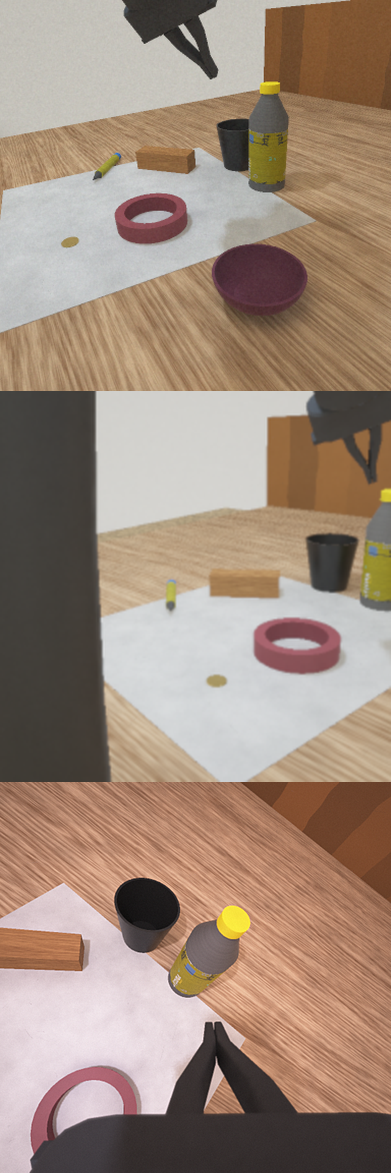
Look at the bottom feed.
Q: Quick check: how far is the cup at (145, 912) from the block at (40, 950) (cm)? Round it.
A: 15
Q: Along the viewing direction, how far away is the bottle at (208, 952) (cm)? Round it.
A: 24
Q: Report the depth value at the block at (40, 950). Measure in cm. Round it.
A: 28
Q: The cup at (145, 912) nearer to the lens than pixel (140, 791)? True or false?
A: True.
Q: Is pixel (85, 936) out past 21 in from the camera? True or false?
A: False.
